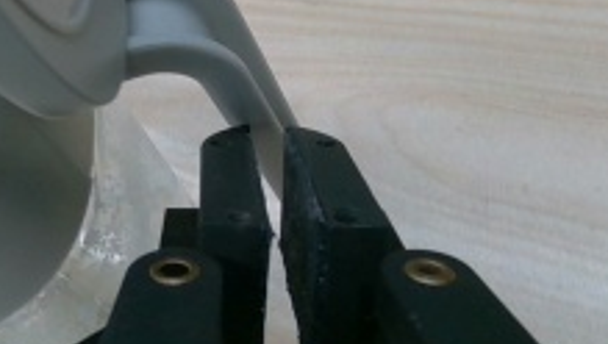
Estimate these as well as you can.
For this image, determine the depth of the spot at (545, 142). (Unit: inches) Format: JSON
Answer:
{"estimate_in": 6.7}
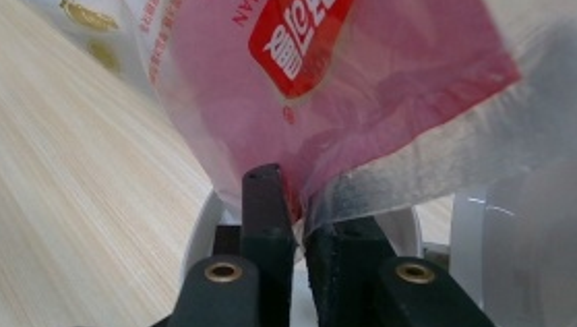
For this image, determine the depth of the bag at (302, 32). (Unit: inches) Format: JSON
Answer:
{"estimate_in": 3.3}
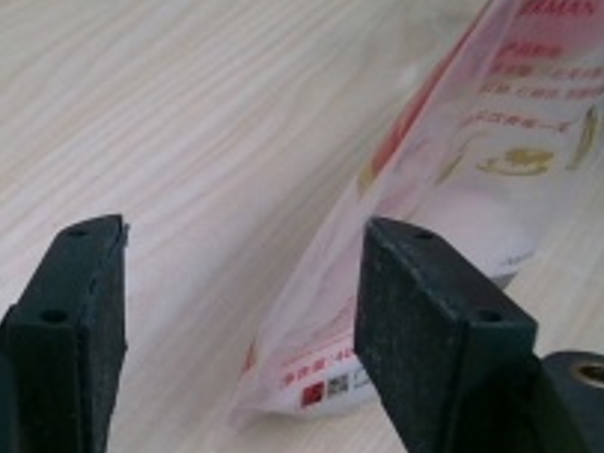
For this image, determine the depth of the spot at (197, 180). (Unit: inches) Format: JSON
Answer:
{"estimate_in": 11.3}
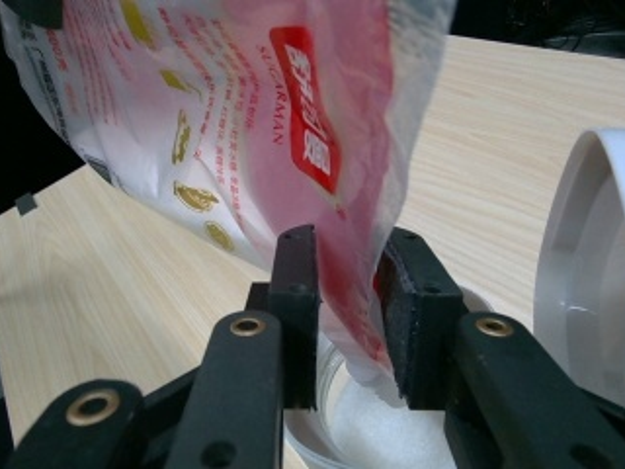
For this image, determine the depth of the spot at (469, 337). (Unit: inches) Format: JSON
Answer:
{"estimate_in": 2.6}
